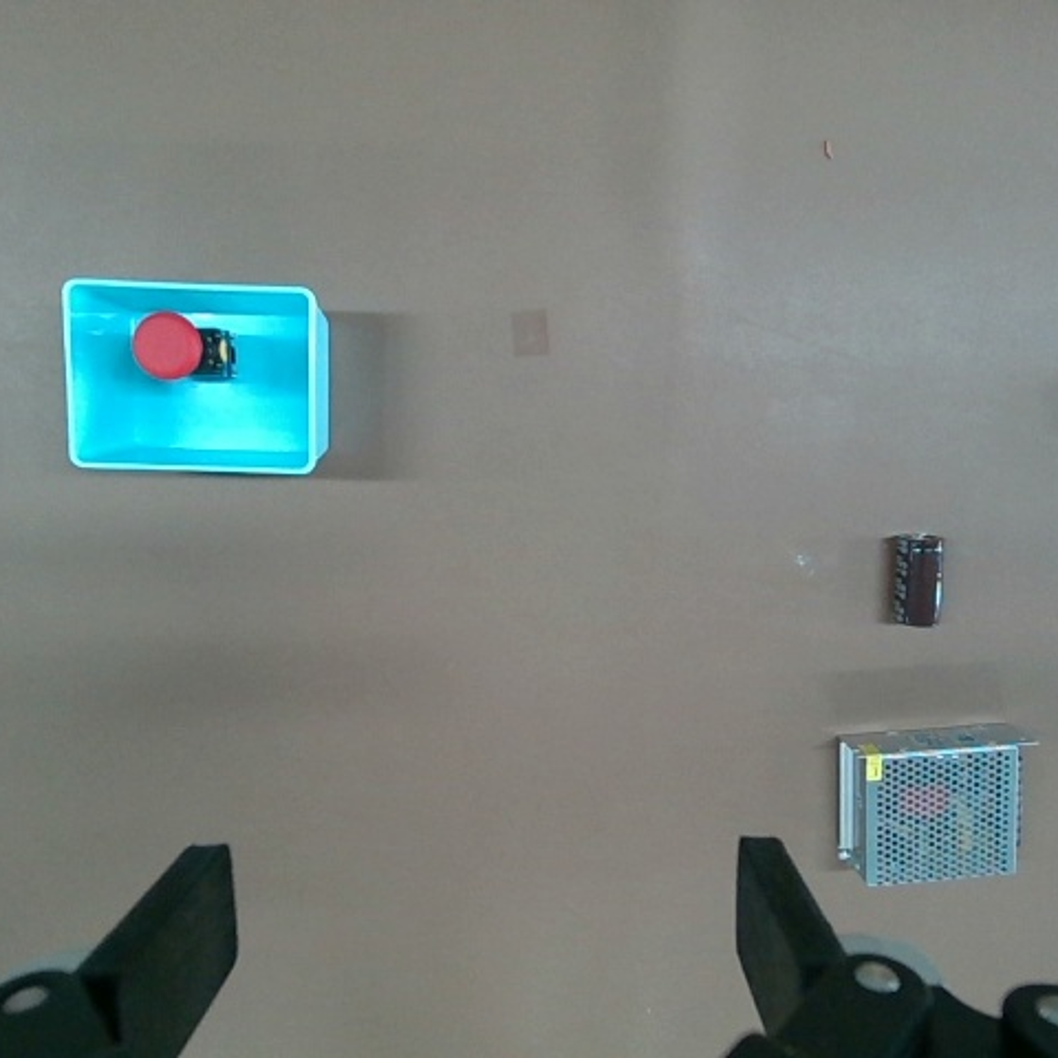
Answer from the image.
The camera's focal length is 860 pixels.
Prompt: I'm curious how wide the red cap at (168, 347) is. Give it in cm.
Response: 4 cm, roughly.

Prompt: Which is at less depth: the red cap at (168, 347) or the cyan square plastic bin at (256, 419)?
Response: Pretty sure it's the red cap.

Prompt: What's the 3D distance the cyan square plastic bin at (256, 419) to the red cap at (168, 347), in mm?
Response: Looks like 91 mm.

